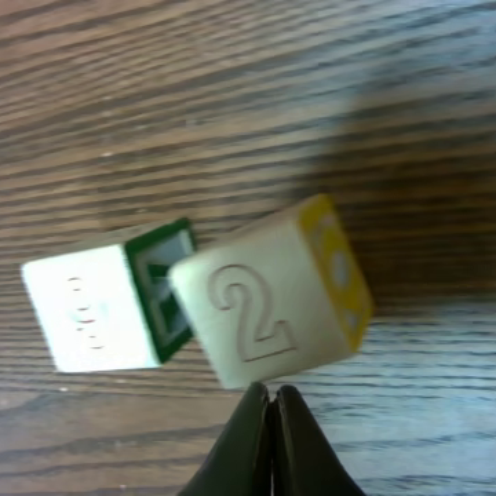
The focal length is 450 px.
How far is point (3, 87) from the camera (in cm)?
13.0
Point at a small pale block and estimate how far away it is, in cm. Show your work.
Position in the image: (272, 291)
Opposite edges: (244, 227), (306, 368)
Apparent size = sqrt((306 - 244)^2 + (368 - 227)^2) = 154 px
True size ≈ 3.0 cm
Depth = focal length * true size / apparent size = 450 * 3.0 / 154 = 8.8 cm
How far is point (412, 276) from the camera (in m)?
0.107
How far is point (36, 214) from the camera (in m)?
0.139
